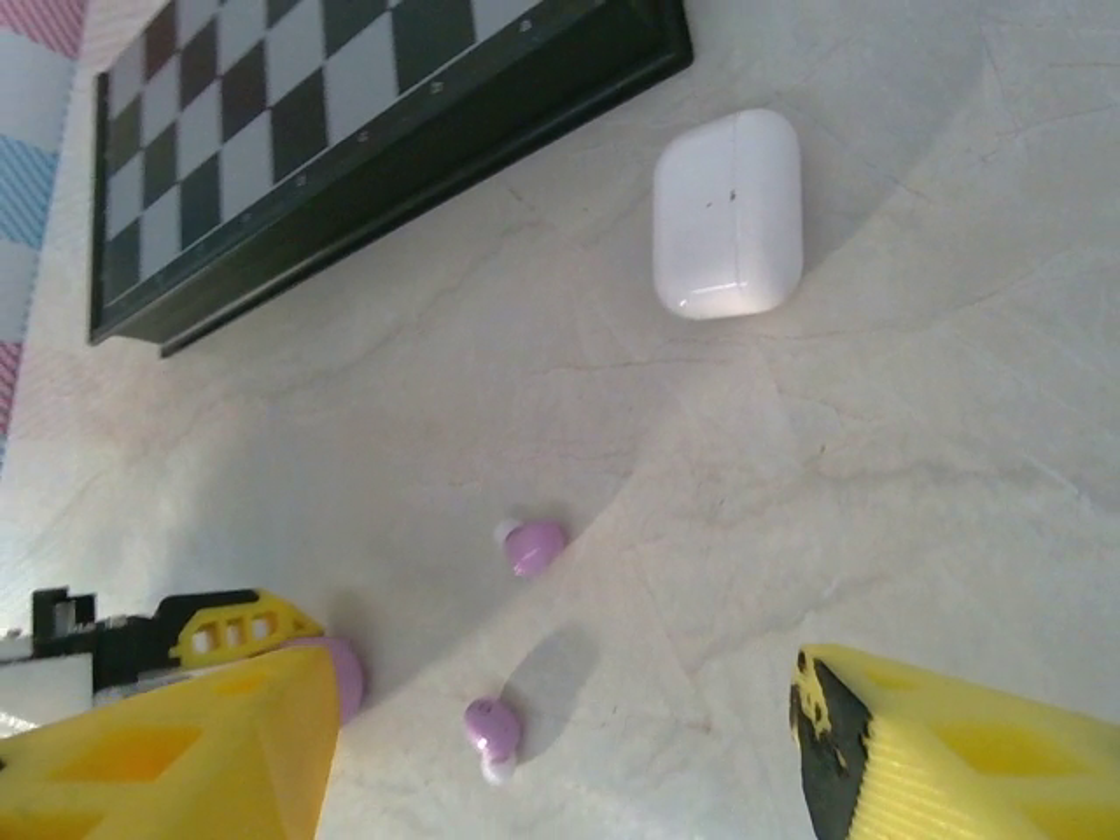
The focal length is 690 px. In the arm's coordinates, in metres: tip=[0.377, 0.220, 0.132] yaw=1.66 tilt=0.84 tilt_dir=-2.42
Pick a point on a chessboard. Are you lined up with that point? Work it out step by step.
Chessboard: at (352, 123)
Going straight down, the gripper lands at: (800, 613)
Error right in the picture ≈ -0.144 m
Error up in the picture ≈ 0.184 m
Picture right, in the arm's axes = (cos(yaw), sin(yaw)) = (cos(1.66), sin(1.66)) = (-0.089, 0.996)
Picture up, in the arm's axes = (-sin(yaw), cos(yaw)) = (-0.996, -0.089)
Move = error right * picture right + error up * picture up = -0.144 * (-0.089, 0.996) + 0.184 * (-0.996, -0.089) = (-0.170, -0.160) m
New position = tip + move = (0.377, 0.220) + (-0.170, -0.160) = (0.207, 0.060) m
Length of the move = sqrt((-0.170)^2 + (-0.160)^2) = 0.233 m
Lined up (within 0.02 m)? 0.233 >= 0.02, so no
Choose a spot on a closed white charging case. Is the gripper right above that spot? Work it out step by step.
Closed white charging case: at (730, 214)
Going straight down, the gripper lands at: (800, 613)
Error right in the picture ≈ -0.004 m
Error up in the picture ≈ 0.111 m
Picture right, in the arm's axes = (cos(yaw), sin(yaw)) = (cos(1.66), sin(1.66)) = (-0.089, 0.996)
Picture up, in the arm's axes = (-sin(yaw), cos(yaw)) = (-0.996, -0.089)
Move = error right * picture right + error up * picture up = -0.004 * (-0.089, 0.996) + 0.111 * (-0.996, -0.089) = (-0.110, -0.014) m
New position = tip + move = (0.377, 0.220) + (-0.110, -0.014) = (0.267, 0.206) m
Length of the move = sqrt((-0.110)^2 + (-0.014)^2) = 0.111 m
Lined up (within 0.02 m)? 0.111 >= 0.02, so no
